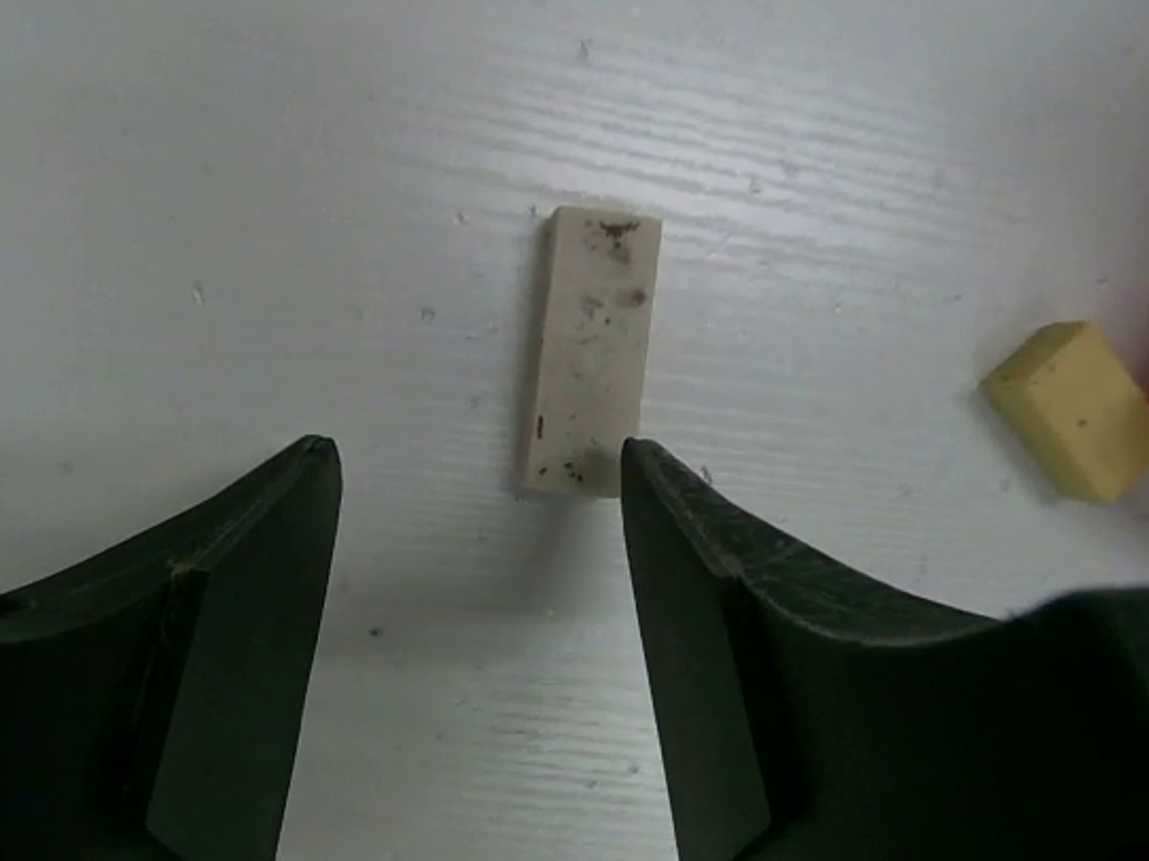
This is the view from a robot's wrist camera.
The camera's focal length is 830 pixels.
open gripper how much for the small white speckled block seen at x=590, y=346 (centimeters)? 2.0 centimeters.
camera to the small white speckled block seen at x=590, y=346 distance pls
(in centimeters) 15.4 centimeters.
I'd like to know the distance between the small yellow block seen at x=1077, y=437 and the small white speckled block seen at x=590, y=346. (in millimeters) 103 millimeters.
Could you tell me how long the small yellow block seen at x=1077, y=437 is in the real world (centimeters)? 3.5 centimeters.
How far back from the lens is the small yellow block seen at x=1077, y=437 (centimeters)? 16.7 centimeters.
